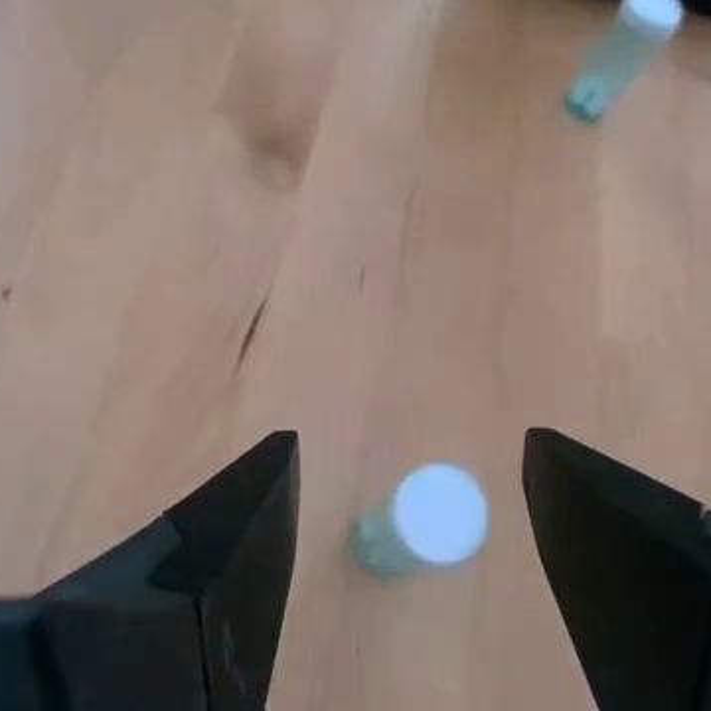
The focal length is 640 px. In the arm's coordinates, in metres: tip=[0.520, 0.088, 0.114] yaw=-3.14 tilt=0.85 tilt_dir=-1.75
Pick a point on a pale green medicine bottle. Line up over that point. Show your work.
Pale green medicine bottle: pixel (421, 518)
Going straight down, the gripper lands at: (321, 566)
Error right in the image ≈ 0.018 m
Error up in the image ≈ 0.004 m
Image right, in the arm's axes = (cos(yaw), sin(yaw)) = (cos(-3.14), sin(-3.14)) = (-1.000, -0.002)
Image up, in the arm's axes = (-sin(yaw), cos(yaw)) = (0.002, -1.000)
Move = error right × image right + error up × image up = 0.018 × (-1.000, -0.002) + 0.004 × (0.002, -1.000) = (-0.018, -0.004) m
New position = tip + move = (0.520, 0.088) + (-0.018, -0.004) = (0.502, 0.084) m
Distance to move = √((-0.018)² + (-0.004)²) = 0.018 m
Lined up to begin with (within 0.02 m)? 0.018 < 0.02, so yes
